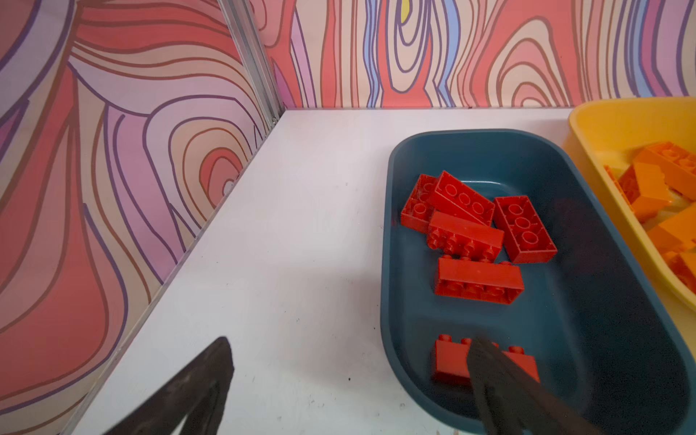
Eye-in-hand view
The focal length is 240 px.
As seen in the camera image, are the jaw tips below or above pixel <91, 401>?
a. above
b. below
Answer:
a. above
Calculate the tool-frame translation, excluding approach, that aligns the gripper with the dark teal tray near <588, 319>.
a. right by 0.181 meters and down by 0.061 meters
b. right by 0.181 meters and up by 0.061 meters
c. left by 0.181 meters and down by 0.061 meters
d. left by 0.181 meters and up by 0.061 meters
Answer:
a. right by 0.181 meters and down by 0.061 meters
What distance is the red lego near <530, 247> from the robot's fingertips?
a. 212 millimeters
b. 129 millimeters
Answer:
a. 212 millimeters
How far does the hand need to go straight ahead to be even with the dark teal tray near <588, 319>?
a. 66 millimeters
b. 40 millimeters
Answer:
a. 66 millimeters
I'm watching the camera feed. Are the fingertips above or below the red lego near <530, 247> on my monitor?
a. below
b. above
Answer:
a. below
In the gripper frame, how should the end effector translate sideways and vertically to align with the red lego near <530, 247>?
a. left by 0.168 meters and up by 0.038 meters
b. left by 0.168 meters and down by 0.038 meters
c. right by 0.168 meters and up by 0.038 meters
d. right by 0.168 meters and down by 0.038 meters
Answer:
d. right by 0.168 meters and down by 0.038 meters
